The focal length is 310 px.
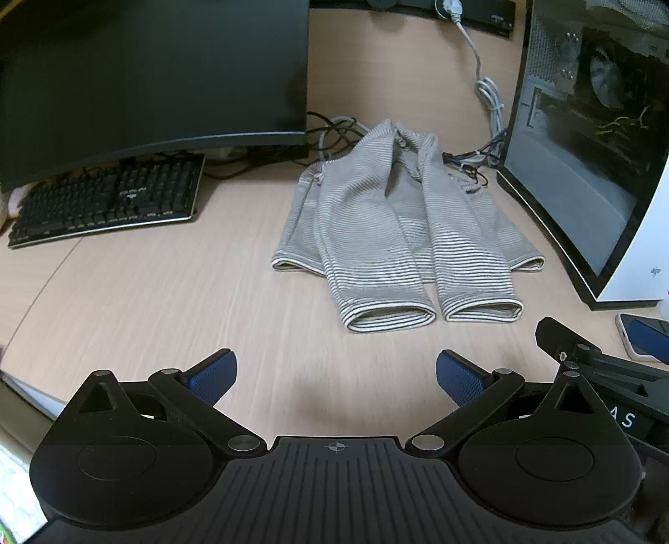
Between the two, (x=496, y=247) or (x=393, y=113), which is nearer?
(x=496, y=247)

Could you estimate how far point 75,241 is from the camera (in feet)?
1.178

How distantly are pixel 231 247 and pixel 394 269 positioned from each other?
0.632ft

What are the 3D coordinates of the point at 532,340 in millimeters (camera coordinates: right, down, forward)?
(201, 67, 270)

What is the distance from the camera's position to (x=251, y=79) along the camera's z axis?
1.084 ft

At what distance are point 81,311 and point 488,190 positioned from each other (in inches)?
25.51

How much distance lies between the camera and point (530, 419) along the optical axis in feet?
0.199

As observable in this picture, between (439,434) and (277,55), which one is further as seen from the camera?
(277,55)

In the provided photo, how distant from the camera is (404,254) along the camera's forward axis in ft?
1.122

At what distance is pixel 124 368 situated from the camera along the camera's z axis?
223 mm

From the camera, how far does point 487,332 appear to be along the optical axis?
27.9 cm

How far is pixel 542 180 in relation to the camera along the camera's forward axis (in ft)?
1.302

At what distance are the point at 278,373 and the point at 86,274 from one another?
0.298 meters

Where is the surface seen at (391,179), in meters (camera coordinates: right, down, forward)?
(0.088, -0.154, 0.483)

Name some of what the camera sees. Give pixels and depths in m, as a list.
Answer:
- monitor (146, 75): 0.307 m
- desk (146, 293): 0.293 m
- white PC case (586, 147): 0.288 m

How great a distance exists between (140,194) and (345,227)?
0.310 m

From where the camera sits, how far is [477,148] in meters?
0.574

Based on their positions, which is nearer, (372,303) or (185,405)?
(185,405)
